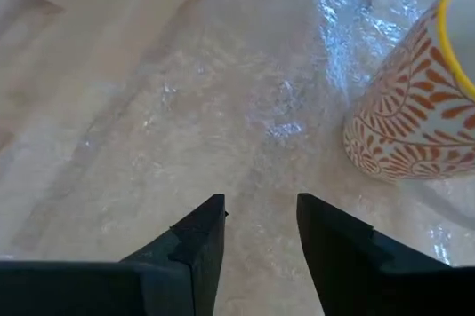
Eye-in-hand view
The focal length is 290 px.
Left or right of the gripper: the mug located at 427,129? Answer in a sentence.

To line up with the mug located at 427,129, the gripper must shift right.

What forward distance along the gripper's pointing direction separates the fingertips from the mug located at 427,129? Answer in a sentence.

The approach depth from the fingertips to the mug located at 427,129 is about 3 centimetres.

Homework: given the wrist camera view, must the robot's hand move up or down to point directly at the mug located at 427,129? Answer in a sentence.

In the wrist camera frame, the gripper points at the mug located at 427,129 by going up.

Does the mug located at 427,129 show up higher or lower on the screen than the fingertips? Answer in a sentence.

In the 2D image, the mug located at 427,129 appears higher than the fingertips.

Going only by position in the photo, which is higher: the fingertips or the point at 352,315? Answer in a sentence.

In the photo, the fingertips appear higher than the point at 352,315.

